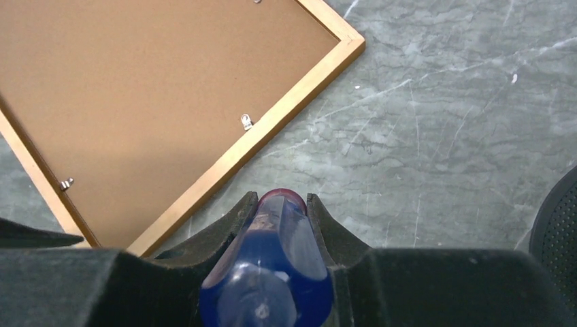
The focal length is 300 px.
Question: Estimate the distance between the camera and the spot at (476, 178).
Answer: About 9.6 in.

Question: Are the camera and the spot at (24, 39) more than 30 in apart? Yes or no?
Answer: No.

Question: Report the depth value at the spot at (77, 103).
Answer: About 12.5 in.

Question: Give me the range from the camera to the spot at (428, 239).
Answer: About 9.7 in.

